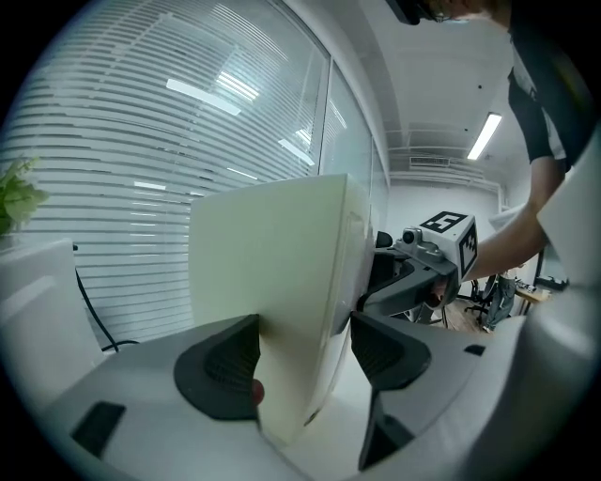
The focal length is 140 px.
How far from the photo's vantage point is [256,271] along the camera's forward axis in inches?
3.96

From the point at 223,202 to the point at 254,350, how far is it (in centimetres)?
12.4

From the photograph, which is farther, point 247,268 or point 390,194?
point 390,194

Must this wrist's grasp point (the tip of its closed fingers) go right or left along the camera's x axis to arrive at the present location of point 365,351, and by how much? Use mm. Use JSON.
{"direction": "right", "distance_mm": 39}

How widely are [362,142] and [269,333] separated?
5.334ft

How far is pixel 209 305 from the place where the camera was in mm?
119

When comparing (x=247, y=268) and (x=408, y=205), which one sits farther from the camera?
(x=408, y=205)

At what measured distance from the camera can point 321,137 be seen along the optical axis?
24.53 inches

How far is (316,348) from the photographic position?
86mm

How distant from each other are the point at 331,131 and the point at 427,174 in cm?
320.4

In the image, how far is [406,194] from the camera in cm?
297.1

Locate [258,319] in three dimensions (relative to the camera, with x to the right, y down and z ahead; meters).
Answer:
(-0.034, 0.060, 0.099)

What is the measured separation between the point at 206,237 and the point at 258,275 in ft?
0.220

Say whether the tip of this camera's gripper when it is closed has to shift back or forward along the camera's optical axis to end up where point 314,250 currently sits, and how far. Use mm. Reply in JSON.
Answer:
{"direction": "back", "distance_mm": 23}

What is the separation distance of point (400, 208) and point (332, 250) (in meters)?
3.907

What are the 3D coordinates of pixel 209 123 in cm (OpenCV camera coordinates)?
(-23.9, -30.8, 26.4)

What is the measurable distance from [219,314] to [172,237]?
0.264 metres

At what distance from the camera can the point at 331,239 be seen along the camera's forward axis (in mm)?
83

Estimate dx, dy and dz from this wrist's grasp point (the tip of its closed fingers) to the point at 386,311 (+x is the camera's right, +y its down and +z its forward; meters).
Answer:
(0.073, 0.013, 0.006)

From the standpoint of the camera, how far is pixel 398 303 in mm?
117

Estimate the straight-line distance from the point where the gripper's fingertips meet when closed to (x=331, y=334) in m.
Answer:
0.028

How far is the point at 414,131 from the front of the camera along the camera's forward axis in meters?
1.884

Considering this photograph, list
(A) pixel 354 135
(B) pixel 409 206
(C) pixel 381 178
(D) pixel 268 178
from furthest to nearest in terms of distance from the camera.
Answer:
(B) pixel 409 206
(C) pixel 381 178
(A) pixel 354 135
(D) pixel 268 178

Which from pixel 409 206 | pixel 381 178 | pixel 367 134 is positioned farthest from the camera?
pixel 409 206

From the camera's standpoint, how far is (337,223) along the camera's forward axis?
8.2 cm

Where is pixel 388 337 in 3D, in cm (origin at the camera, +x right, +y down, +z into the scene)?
(4.9, 5.5, 6.4)

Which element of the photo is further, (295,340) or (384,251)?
(384,251)
